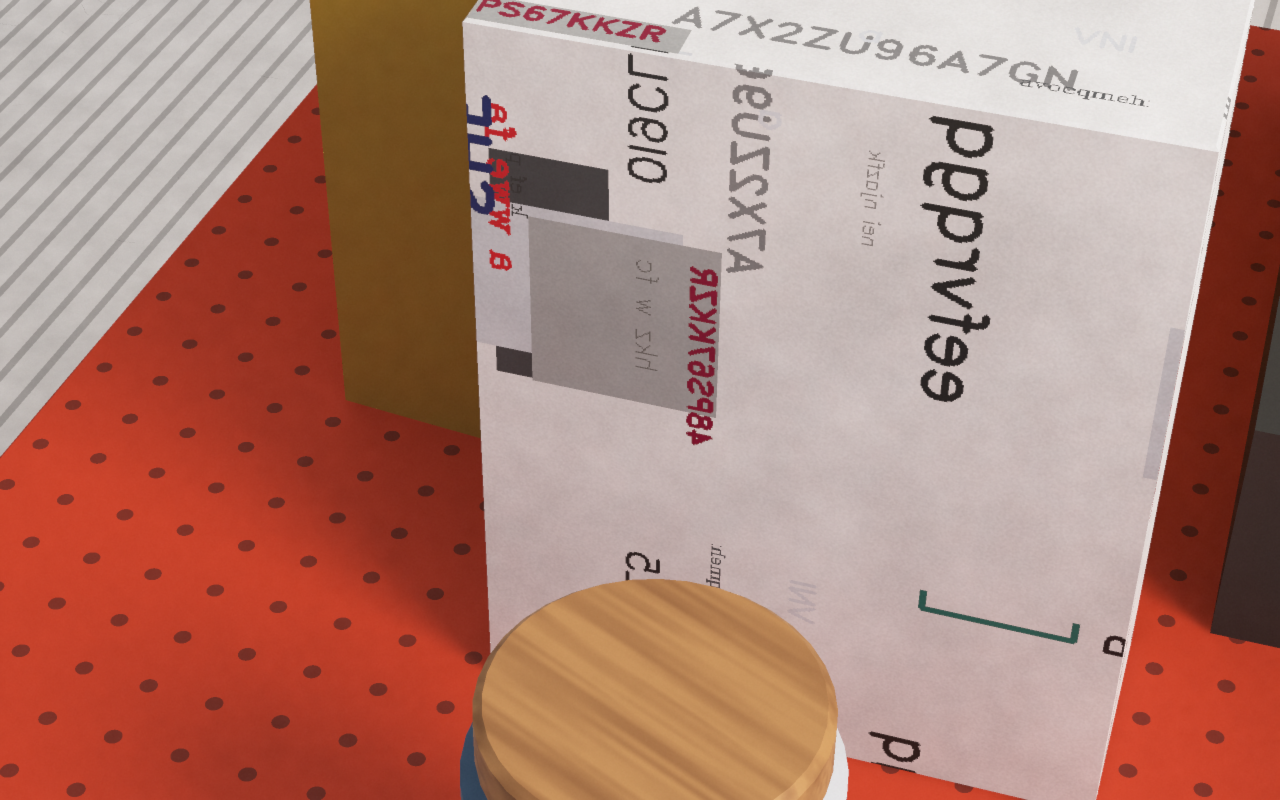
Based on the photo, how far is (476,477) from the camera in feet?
2.41

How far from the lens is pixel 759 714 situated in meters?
0.49

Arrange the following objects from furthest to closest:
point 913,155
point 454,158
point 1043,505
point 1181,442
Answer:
1. point 1181,442
2. point 454,158
3. point 1043,505
4. point 913,155

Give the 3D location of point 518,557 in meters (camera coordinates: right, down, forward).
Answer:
(-0.032, 0.041, 0.638)

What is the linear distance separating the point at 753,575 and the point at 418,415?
173mm

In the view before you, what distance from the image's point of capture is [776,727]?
0.49 m

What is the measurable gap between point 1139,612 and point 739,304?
19.3 centimetres

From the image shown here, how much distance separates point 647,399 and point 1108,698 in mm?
138

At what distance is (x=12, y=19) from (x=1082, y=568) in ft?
7.50

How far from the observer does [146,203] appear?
7.888ft

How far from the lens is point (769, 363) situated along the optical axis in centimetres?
57.2

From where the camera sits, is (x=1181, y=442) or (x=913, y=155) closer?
(x=913, y=155)

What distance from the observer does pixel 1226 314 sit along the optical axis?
0.80 meters

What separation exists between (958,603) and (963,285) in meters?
0.10

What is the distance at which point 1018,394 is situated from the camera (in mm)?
555

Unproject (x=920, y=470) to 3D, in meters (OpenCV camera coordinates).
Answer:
(0.067, 0.017, 0.578)

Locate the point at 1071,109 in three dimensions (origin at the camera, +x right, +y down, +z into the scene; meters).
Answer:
(0.091, -0.061, 0.511)

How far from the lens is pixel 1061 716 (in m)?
0.61

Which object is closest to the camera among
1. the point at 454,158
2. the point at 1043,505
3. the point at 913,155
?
the point at 913,155

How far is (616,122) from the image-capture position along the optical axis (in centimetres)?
54.3

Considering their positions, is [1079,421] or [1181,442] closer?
[1079,421]
